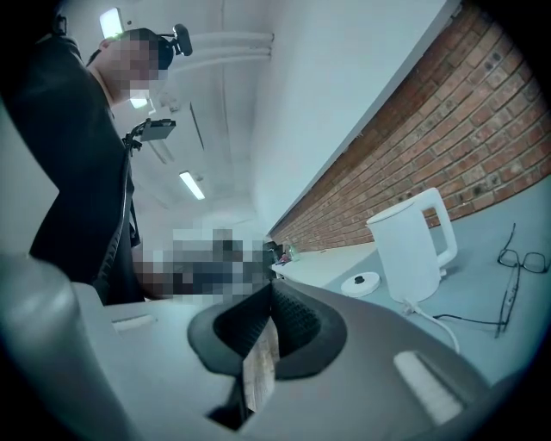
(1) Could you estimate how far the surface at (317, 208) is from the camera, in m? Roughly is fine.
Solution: Around 1.36 meters
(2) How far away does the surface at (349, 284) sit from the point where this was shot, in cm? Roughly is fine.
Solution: Around 40 centimeters
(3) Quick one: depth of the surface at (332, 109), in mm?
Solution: Around 635 millimeters
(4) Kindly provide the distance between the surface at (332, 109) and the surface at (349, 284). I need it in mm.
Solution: Around 946 millimeters
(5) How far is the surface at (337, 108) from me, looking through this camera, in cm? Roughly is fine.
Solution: Around 60 centimeters
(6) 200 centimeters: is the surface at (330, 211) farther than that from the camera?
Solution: No
